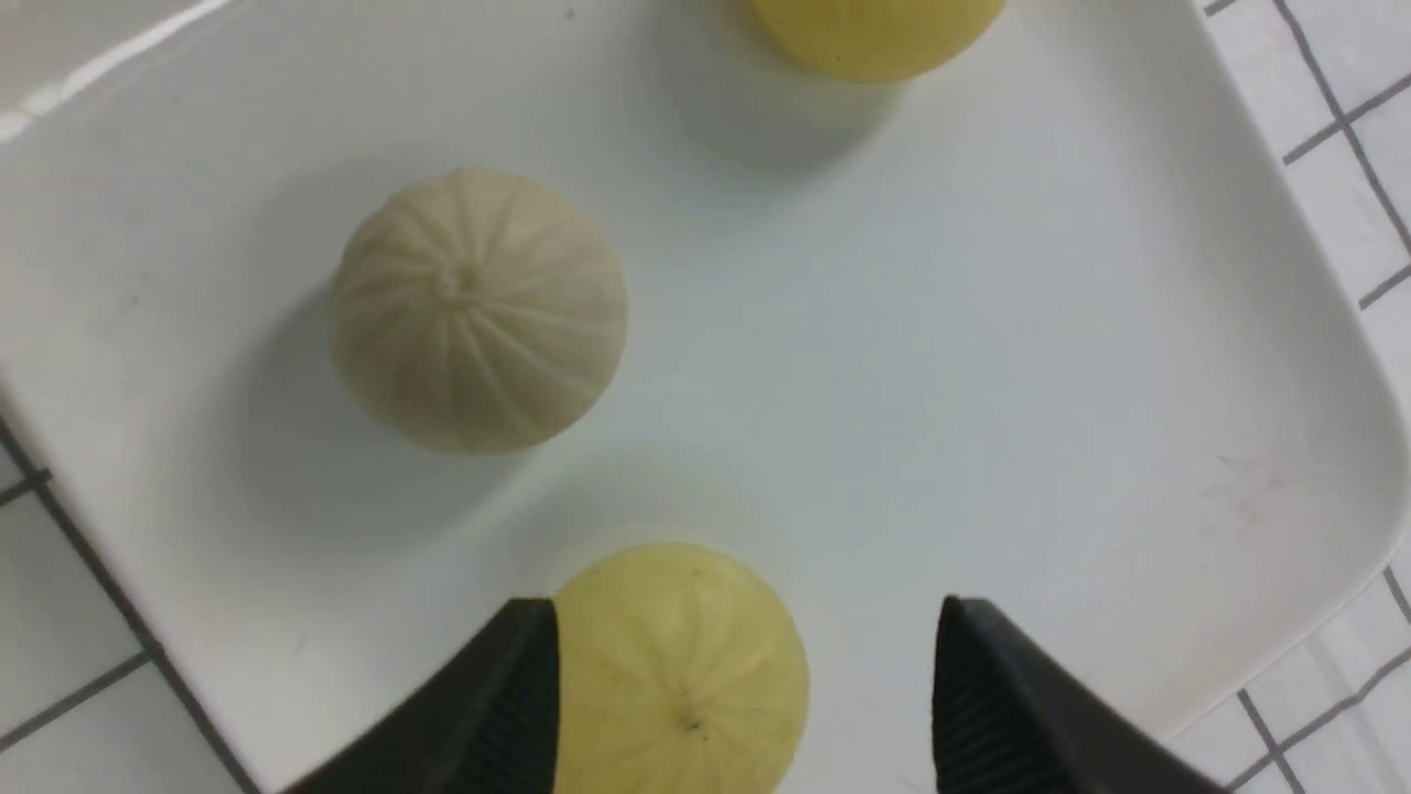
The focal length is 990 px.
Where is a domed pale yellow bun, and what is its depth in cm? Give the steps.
Pixel: (477, 282)
Endpoints: (332, 312), (626, 312)
Apparent size = 626 - 332 = 294 px
Actual size ~ 4.8 cm
Distance from the camera = focal length * actual size / apparent size = 990 * 4.8 / 294 = 16.2 cm
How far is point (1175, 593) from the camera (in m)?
0.218
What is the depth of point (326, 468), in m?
0.189
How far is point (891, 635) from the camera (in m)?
0.210
